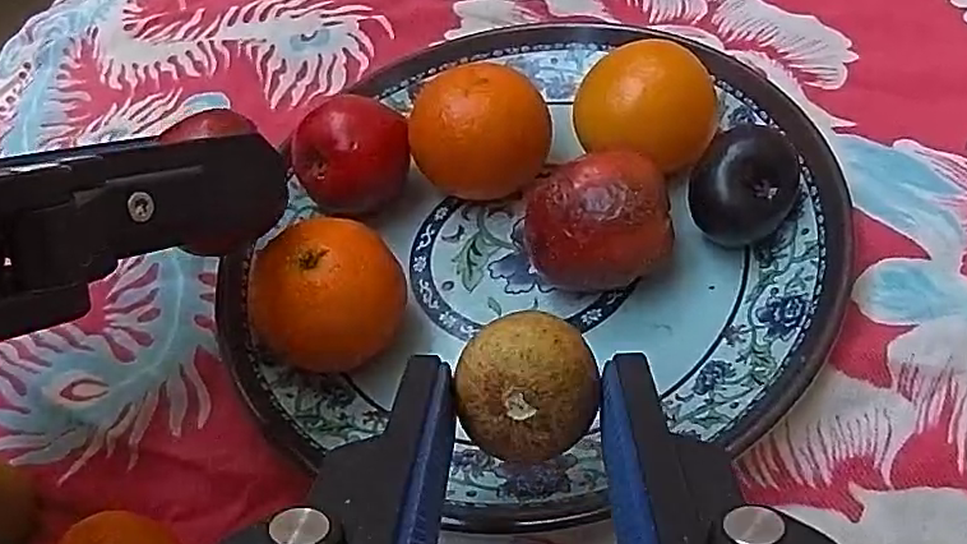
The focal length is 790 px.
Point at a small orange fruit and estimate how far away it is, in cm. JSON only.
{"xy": [476, 121], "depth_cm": 18.3}
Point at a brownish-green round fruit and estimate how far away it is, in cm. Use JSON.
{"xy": [526, 381], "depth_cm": 11.4}
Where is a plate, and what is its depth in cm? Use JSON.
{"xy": [738, 330], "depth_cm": 16.0}
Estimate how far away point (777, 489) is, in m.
0.139
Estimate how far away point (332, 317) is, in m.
0.153
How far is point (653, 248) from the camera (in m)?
0.159
